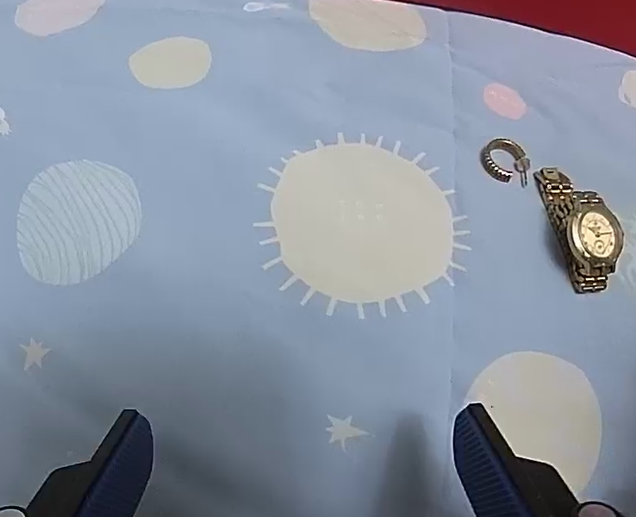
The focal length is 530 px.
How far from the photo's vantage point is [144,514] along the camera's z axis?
12.6cm

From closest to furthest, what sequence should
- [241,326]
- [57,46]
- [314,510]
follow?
1. [314,510]
2. [241,326]
3. [57,46]

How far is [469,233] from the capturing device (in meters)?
0.17

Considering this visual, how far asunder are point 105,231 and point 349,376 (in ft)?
0.30

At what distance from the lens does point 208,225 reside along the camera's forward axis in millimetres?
168

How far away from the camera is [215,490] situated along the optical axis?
0.13m

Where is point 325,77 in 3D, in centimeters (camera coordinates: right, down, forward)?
(0.3, -7.2, 20.2)

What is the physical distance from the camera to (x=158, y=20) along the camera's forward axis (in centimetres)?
21.4

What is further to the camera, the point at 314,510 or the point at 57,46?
the point at 57,46

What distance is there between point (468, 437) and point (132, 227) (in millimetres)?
120

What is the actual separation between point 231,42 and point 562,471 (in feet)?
0.67

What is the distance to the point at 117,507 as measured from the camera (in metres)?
0.09

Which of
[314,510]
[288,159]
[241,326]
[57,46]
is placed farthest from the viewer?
[57,46]

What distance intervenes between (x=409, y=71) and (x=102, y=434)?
0.18 metres

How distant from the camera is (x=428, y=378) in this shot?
0.15 m

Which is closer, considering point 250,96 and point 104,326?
point 104,326

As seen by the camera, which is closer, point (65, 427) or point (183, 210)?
point (65, 427)

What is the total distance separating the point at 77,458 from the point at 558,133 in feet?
0.69

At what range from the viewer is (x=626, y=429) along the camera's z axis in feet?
0.48

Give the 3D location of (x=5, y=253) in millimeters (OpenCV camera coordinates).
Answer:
(-105, -2, 157)

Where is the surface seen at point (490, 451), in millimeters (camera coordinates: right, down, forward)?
(36, 39, 99)

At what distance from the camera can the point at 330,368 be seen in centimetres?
15.0

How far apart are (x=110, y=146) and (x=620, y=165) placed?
0.20m
